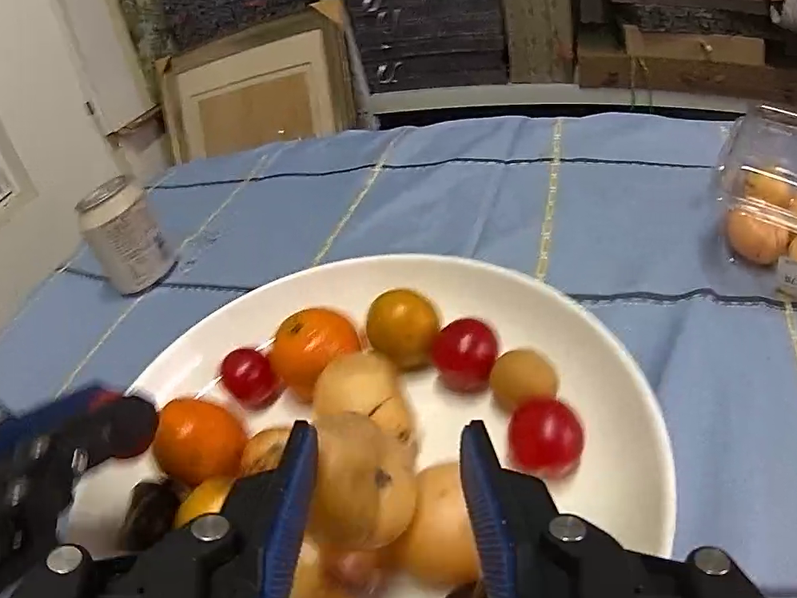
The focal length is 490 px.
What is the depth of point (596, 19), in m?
1.041
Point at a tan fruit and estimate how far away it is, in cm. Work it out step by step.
Position in the image: (520, 378)
Edges: (490, 388), (552, 366)
Apparent size = √((552 - 490)² + (388 - 366)²) = 66 px
Real size ≈ 2.8 cm
Distance from the camera = focal length · real size / apparent size = 490 · 2.8 / 66 = 20.8 cm
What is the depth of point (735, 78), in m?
0.805
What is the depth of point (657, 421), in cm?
15.6
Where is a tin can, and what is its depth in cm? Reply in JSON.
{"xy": [116, 222], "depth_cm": 34.3}
